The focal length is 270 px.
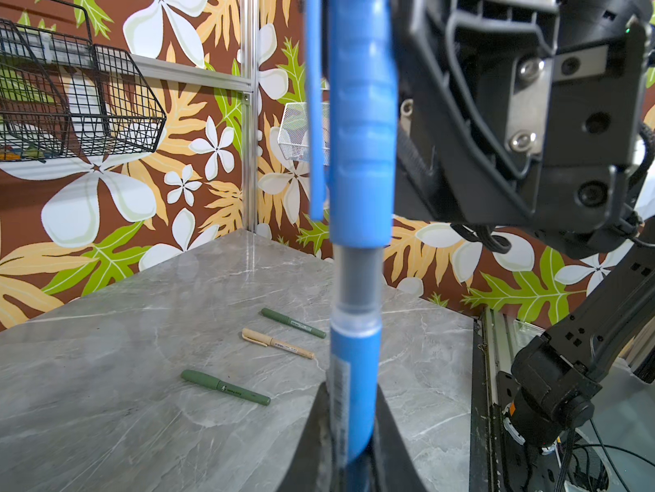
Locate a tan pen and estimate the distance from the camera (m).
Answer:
[278,342], 0.499 m

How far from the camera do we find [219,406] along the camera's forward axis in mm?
399

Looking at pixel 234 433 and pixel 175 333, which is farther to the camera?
pixel 175 333

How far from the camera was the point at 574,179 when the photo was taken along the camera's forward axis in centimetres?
8.5

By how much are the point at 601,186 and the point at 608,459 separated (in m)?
0.529

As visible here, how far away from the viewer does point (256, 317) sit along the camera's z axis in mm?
556

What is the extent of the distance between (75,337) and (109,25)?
476 millimetres

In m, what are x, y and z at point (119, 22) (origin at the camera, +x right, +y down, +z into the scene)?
(-0.345, -0.349, 0.484)

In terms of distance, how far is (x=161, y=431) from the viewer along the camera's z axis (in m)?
0.365

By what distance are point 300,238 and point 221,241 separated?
225 millimetres

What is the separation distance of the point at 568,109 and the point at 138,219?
71.3 cm

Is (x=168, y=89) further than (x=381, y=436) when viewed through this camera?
Yes

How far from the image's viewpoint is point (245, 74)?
736mm

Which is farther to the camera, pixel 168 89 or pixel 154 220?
pixel 154 220

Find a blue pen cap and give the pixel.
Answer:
[362,128]

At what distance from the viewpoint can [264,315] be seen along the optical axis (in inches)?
22.14

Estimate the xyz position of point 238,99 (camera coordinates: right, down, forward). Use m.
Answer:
(-0.235, -0.367, 0.756)

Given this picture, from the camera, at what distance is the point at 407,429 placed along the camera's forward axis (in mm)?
394

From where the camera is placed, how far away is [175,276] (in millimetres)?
642
